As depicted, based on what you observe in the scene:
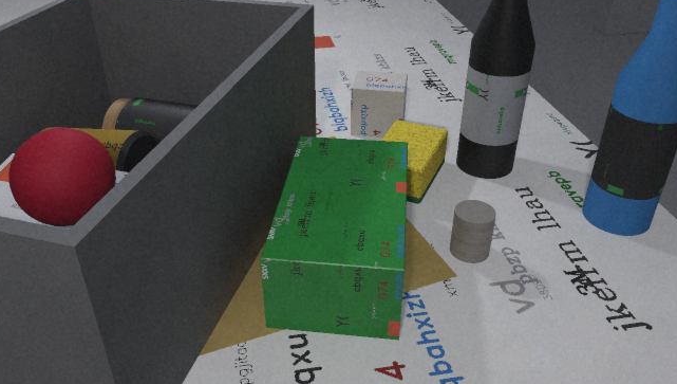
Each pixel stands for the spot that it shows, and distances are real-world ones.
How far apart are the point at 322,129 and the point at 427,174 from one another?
0.177 metres

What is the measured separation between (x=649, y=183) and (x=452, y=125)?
0.254 metres

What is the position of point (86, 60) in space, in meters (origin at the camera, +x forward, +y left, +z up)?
(0.649, 0.275, 0.142)

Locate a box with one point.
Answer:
[377,102]

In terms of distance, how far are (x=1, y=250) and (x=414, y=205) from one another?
15.33 inches

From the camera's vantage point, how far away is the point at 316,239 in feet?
1.469

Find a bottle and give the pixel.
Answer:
(499,69)

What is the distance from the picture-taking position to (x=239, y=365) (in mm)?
441

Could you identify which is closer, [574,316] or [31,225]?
[31,225]

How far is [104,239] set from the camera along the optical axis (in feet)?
1.005

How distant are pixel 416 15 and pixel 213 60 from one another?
54.8cm

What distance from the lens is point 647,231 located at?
57.3 cm

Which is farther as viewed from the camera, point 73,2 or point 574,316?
point 73,2

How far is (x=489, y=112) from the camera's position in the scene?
602mm

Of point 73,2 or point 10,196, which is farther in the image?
point 73,2

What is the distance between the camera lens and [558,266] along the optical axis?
1.746 ft

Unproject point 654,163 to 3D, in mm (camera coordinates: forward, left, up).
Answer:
(523, -266, 24)

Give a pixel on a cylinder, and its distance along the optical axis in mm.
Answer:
(472, 231), 515 mm

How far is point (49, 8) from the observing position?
583 millimetres

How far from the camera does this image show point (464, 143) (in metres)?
0.640
